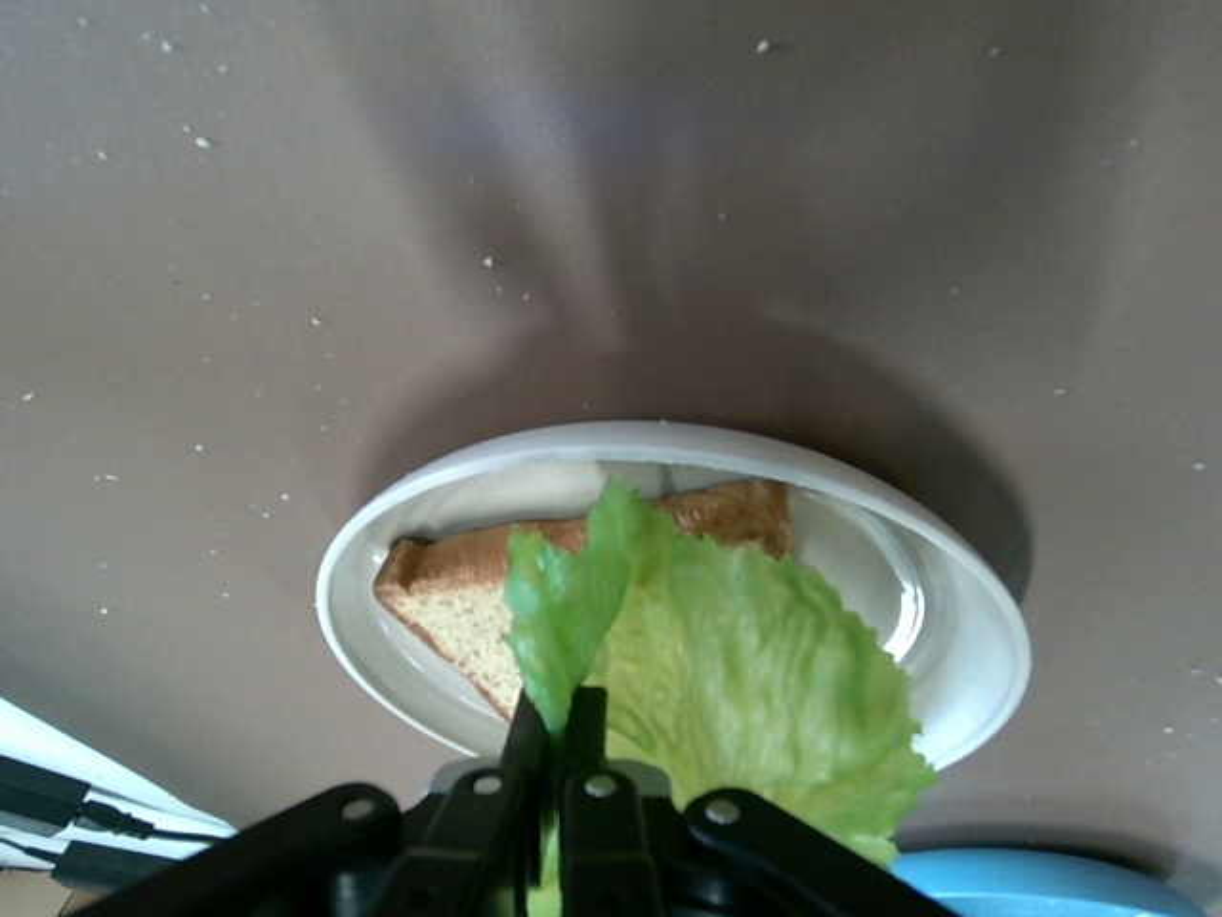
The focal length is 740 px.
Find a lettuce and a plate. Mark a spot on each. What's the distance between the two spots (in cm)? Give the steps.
Lettuce: at (745, 679), depth ≈ 16.2 cm
Plate: at (944, 616), depth ≈ 20.5 cm
Offset across the image ≈ 6.3 cm
Depth offset = 20.5 − 16.2 = 4.3 cm
Total distance = √(offset across the image² + depth offset²) = √(6.3² + 4.3²) = 7.6 cm
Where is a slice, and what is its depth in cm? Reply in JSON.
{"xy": [443, 587], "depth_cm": 19.9}
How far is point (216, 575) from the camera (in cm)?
26.6
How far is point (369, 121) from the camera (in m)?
0.134
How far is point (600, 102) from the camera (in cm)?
12.6
